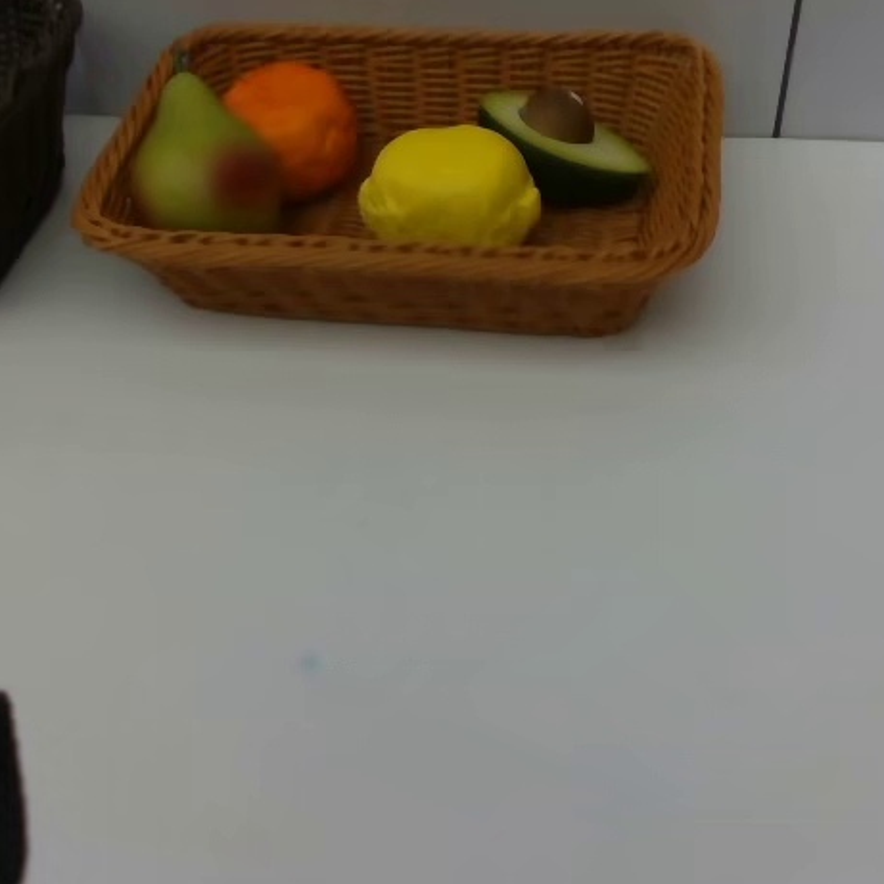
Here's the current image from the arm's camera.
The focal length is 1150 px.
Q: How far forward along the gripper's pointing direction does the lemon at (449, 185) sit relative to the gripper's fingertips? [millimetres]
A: I'd say 438 millimetres.
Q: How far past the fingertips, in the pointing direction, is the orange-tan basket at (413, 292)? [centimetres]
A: 42.3 centimetres or so.
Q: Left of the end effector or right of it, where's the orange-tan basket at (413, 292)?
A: The answer is left.
